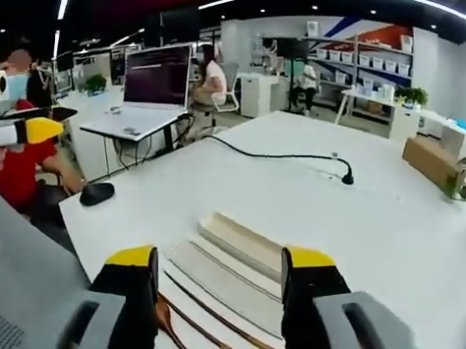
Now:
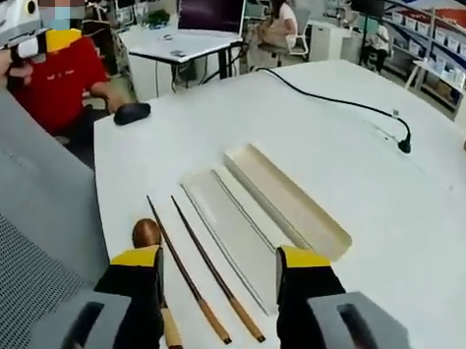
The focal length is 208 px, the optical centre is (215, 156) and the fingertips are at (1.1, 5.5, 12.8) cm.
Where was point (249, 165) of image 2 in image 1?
[221, 230]
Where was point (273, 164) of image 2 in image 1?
[240, 225]
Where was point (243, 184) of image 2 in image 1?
[221, 248]
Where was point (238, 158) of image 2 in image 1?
[210, 227]
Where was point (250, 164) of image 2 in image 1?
[221, 229]
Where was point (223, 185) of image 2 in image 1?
[205, 252]
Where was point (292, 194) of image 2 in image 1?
[264, 246]
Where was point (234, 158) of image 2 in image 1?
[207, 227]
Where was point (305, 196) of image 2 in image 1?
[276, 245]
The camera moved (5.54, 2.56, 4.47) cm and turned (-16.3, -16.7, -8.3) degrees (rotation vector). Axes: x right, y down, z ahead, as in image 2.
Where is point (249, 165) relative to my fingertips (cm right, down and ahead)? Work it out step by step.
Match in image 1: (221, 230)
Lens distortion: small
Corrected for the turn = (221, 230) rotated by (16.3, 16.7, 8.3) degrees = (275, 174)
Disparity in x = 275 - 249 = 26 px
Pixels from centre = 275 - 215 = 60 px
Depth = (focal length * move right - pixels from centre * move ahead) / disparity = (208 * 5.54 - 60 * 4.47) / 26 = (1152.32 - 268.2) / 26 = 884.12 / 26 = 34.0 cm
Right of the camera = (x - centre x) * depth / focal length = (249 - 215) * 34.0 / 208 = 5.6 cm
Down from the camera = (y - centre y) * depth / focal length = (165 - 156) * 34.0 / 208 = 1.5 cm
Offset = (right, down, depth) - fingertips = (5.6, 1.5, 34.0) - (1.1, 5.5, 12.8) = (4.5, -4.0, 21.2) cm
Between the fingers? no
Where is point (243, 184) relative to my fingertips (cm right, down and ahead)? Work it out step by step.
Match in image 1: (221, 248)
Lens distortion: small
Corrected for the turn = (221, 248) rotated by (16.3, 16.7, 8.3) degrees = (272, 190)
Disparity in x = 272 - 243 = 29 px
Pixels from centre = 272 - 215 = 57 px
Depth = (focal length * move right - pixels from centre * move ahead) / disparity = (208 * 5.54 - 57 * 4.47) / 29 = (1152.32 - 254.79) / 29 = 897.53 / 29 = 30.9 cm
Right of the camera = (x - centre x) * depth / focal length = (243 - 215) * 30.9 / 208 = 4.2 cm
Down from the camera = (y - centre y) * depth / focal length = (184 - 156) * 30.9 / 208 = 4.2 cm
Offset = (right, down, depth) - fingertips = (4.2, 4.2, 30.9) - (1.1, 5.5, 12.8) = (3.1, -1.3, 18.1) cm
Between the fingers? no
